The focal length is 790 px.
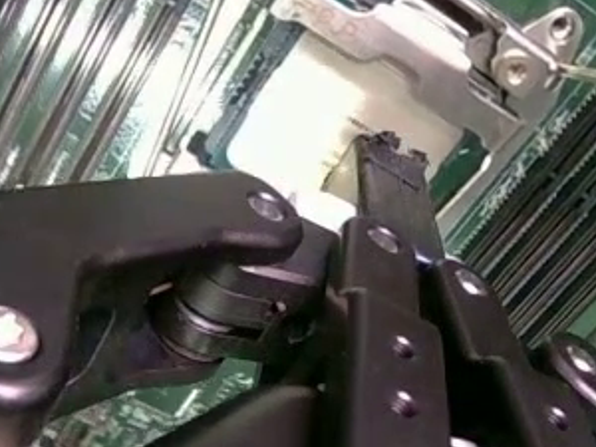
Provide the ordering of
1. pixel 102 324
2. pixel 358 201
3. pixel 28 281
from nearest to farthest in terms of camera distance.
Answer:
pixel 28 281 < pixel 102 324 < pixel 358 201

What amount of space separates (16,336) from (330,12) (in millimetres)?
104

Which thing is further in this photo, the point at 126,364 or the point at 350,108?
the point at 350,108

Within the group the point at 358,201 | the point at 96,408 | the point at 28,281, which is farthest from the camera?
the point at 96,408

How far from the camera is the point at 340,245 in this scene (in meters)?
0.118

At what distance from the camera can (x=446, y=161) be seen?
185mm

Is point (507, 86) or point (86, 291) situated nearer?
point (86, 291)

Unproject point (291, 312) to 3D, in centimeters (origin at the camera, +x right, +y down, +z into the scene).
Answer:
(-0.1, 1.3, 11.5)

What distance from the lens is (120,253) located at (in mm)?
90

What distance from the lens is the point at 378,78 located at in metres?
0.170

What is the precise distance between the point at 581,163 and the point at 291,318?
104 mm

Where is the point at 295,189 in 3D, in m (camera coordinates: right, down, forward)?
(-0.001, -0.008, 0.183)

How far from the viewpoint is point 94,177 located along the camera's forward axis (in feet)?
0.620

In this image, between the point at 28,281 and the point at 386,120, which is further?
the point at 386,120

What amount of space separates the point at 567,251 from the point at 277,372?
0.108 m

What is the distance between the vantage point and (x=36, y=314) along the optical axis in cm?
7.5

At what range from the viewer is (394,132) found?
0.176 metres

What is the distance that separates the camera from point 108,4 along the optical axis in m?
0.169

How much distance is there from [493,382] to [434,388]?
14 millimetres

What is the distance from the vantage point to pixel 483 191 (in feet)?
0.623

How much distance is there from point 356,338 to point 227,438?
0.021 metres

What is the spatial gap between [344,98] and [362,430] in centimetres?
10.8

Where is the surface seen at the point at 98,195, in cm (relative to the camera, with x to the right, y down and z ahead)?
(-2.5, -0.3, 9.8)
